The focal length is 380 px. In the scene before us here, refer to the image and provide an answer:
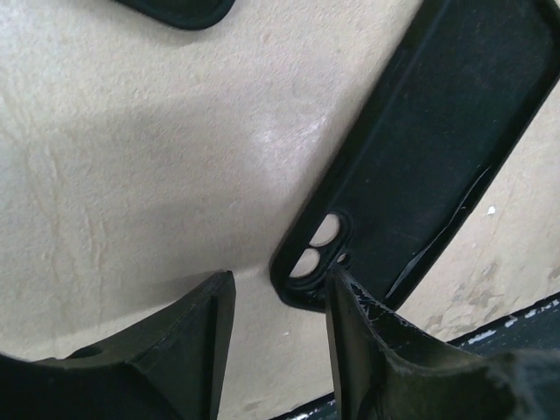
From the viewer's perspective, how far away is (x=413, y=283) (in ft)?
0.626

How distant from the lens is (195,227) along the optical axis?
0.137 metres

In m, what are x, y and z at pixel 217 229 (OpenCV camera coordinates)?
(-0.023, 0.007, 0.140)

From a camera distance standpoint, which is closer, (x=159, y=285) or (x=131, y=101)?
(x=131, y=101)

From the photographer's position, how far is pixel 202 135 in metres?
0.123

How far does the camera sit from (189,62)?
4.39 inches

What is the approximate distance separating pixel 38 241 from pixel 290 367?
0.425 ft

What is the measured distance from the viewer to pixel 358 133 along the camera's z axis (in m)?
0.140

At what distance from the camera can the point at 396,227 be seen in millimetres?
169

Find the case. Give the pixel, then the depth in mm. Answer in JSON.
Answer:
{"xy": [449, 141], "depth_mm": 156}

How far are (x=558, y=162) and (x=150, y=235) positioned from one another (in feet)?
0.685

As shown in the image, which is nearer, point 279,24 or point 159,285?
point 279,24

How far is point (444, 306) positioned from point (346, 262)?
0.302 feet

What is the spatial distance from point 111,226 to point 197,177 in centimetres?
3.2

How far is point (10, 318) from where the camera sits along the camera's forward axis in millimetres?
128

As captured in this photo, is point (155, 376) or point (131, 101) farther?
point (131, 101)

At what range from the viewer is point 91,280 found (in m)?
0.132

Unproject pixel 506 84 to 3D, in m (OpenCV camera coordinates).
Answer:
(0.095, -0.053, 0.152)
